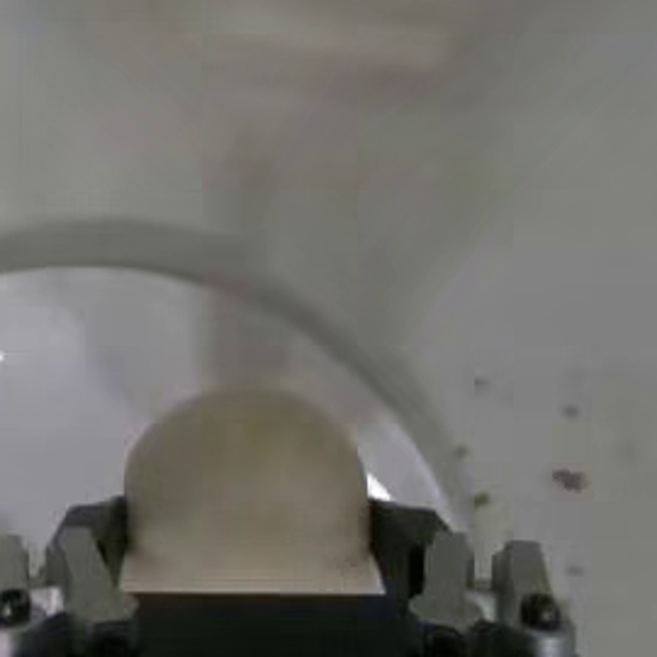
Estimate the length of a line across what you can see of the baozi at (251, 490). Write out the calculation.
Physical size ≈ 6.8 cm
Opposite edges: (125, 490), (366, 490)
Size in the image = 366 - 125 = 241 px
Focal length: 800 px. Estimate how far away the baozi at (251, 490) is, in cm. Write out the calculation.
Depth = focal length · physical size / size in the image = 800 · 6.8 / 241 = 22.6 cm
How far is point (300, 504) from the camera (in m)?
0.217
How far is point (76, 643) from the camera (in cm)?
14.9
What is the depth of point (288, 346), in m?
0.320
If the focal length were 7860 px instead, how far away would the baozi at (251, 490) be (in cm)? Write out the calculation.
Depth = focal length · physical size / size in the image = 7860 · 6.8 / 241 = 221.8 cm
